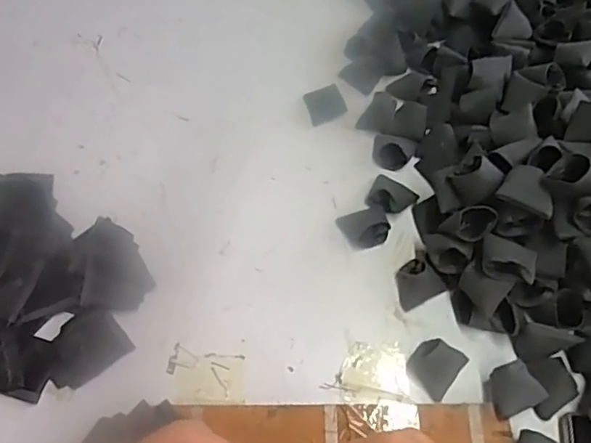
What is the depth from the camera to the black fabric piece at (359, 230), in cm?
51.2
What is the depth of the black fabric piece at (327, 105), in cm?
58.8
